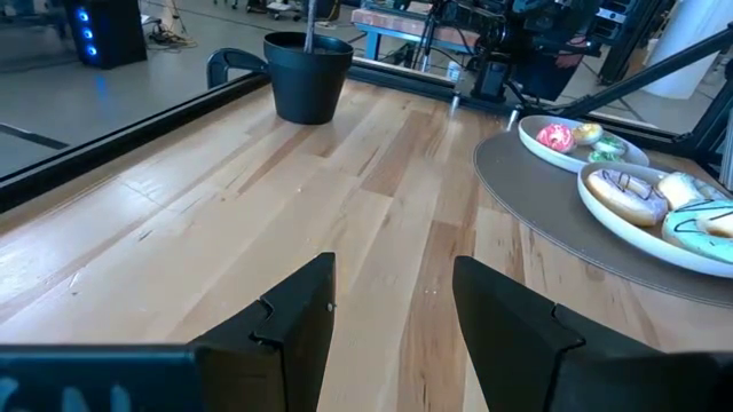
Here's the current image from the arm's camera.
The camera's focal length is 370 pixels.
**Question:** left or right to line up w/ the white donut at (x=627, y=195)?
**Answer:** Right

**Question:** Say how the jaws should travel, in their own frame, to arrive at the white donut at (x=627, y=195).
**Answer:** Right 10.6 inches; down 2.6 inches; forward 11.3 inches

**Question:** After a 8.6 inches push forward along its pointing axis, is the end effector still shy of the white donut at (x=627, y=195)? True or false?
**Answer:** True

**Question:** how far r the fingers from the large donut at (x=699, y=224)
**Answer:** 15.6 inches

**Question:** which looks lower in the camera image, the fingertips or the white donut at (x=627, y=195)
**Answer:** The fingertips

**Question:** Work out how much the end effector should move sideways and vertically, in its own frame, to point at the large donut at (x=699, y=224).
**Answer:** Right 12.2 inches; down 3.2 inches

